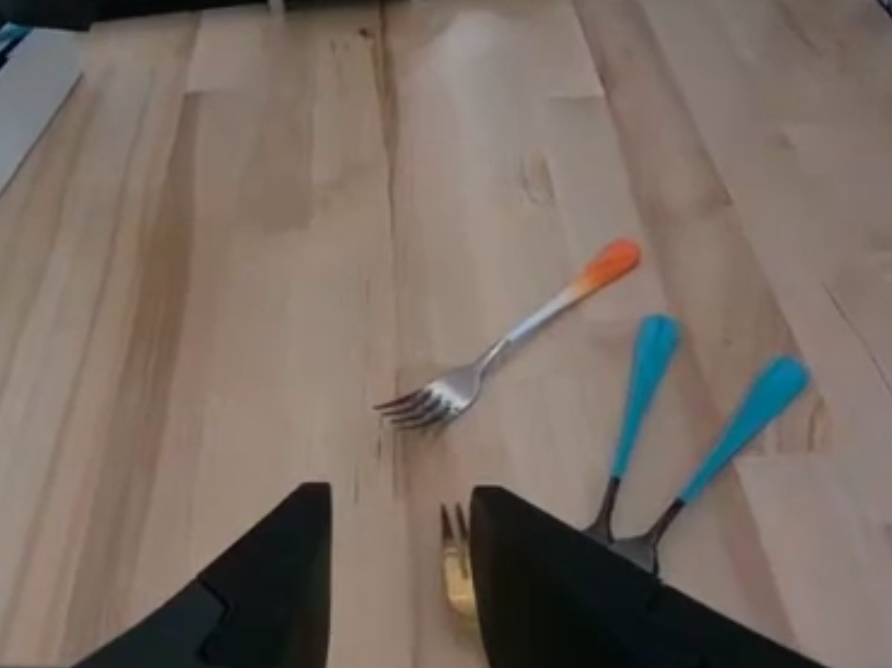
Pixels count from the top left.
Carrying the blue-handled fork at (x=779, y=384) to the gold fork at (x=452, y=529) means a horizontal move to the left in the frame.
The horizontal direction the orange-handled fork at (x=430, y=406) must move in the image to reach the blue-handled fork at (x=779, y=384) is right.
In image terms, the vertical direction the gold fork at (x=452, y=529) must move to reach the orange-handled fork at (x=430, y=406) is up.
In this shot, the vertical image direction of the gold fork at (x=452, y=529) with respect to the blue-handled fork at (x=779, y=384) is down.
